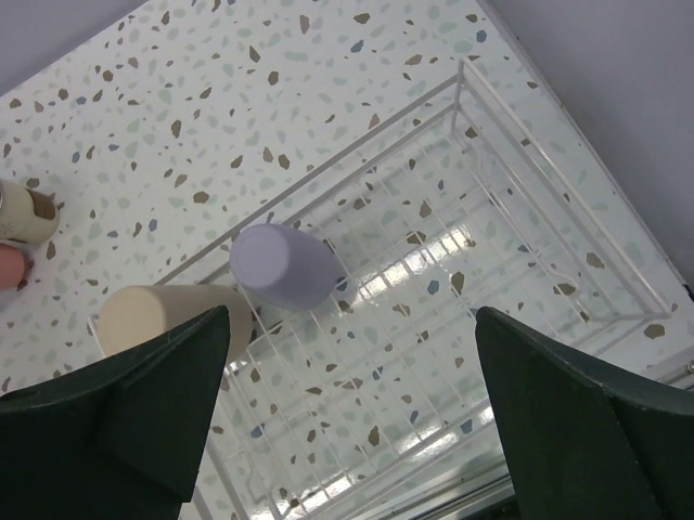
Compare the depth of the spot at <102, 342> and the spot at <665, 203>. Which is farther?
The spot at <665, 203>.
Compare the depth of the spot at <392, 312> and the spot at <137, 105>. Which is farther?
The spot at <137, 105>.
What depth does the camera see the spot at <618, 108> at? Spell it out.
Forty-one centimetres.
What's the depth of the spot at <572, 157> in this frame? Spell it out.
Forty-five centimetres.
